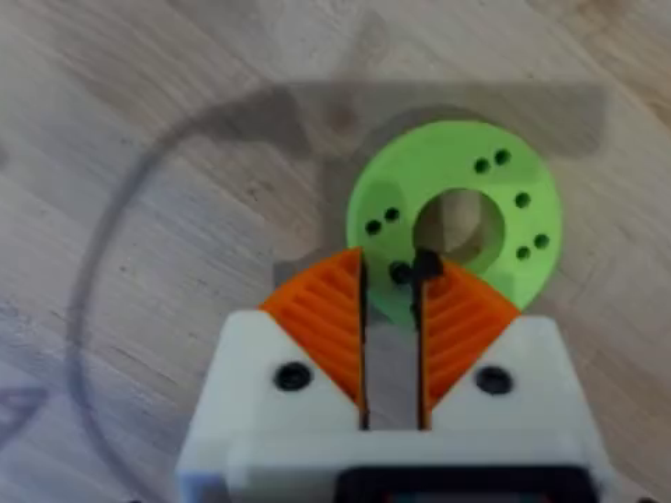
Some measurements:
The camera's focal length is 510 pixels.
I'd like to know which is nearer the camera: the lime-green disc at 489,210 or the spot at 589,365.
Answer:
lime-green disc at 489,210
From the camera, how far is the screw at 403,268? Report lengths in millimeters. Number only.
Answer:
197
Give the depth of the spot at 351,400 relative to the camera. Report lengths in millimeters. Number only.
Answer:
136
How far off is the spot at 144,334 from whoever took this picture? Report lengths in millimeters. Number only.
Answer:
224
